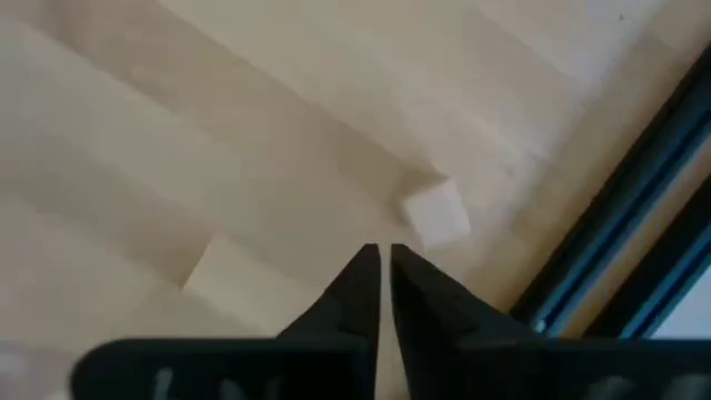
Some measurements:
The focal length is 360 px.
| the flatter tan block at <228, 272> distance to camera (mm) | 210 |
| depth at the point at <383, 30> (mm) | 192 |
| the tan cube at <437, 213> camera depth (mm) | 205 |
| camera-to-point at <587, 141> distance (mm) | 200 |
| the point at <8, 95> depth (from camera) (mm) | 196 |
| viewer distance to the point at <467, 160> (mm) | 201 |
